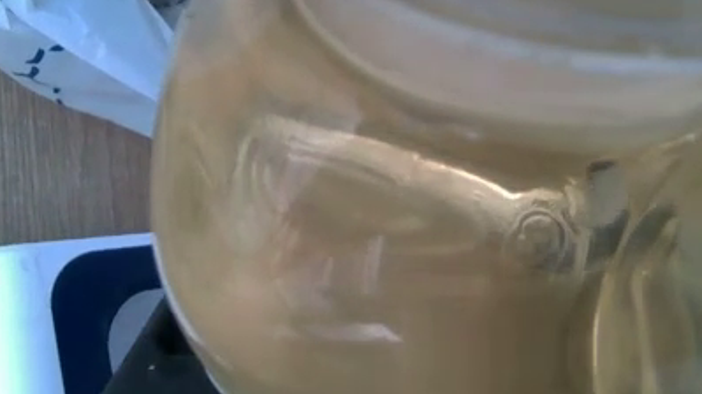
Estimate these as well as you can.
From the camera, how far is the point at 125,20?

155 millimeters

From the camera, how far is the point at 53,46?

153 millimeters

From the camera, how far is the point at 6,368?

106 millimeters

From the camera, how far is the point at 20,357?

108 millimeters

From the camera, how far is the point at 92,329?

125 millimeters

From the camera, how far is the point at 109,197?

202 millimeters

